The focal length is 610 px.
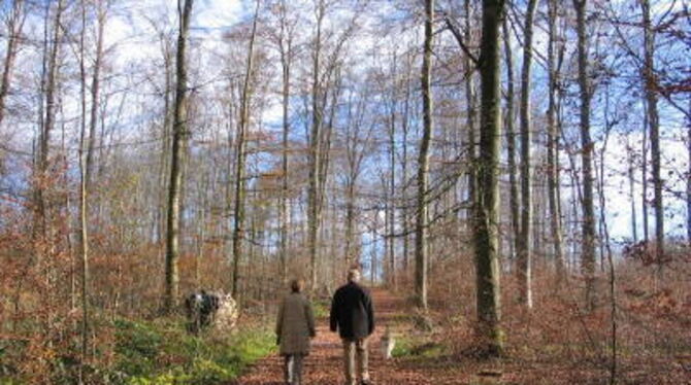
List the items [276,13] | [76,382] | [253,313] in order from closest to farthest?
[76,382], [253,313], [276,13]

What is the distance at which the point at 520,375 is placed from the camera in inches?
343

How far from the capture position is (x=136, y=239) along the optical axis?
49.5 feet

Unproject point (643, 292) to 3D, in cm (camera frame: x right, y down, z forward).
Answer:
(531, 179, 1091)

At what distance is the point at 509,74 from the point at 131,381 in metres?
14.7

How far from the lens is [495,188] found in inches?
401

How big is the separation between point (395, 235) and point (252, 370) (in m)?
3.61

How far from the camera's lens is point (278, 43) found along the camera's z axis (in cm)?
2773

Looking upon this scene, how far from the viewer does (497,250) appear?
33.4 feet

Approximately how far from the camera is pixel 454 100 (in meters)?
26.0

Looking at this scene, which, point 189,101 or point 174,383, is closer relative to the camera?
point 174,383

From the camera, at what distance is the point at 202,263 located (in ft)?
77.0

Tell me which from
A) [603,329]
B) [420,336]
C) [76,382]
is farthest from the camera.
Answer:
[420,336]

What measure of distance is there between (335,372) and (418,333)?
4.45 metres

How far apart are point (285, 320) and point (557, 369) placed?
4.14 meters

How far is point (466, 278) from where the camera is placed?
19.0m

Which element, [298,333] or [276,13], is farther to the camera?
[276,13]

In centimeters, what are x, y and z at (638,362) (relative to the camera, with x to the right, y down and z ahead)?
(441, 256, 918)

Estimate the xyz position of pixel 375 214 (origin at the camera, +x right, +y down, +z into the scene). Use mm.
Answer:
(570, 415, 11445)

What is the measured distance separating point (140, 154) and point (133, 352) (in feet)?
125

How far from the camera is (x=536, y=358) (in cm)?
987

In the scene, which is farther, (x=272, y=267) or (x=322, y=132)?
(x=322, y=132)

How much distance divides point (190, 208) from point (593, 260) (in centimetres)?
3376
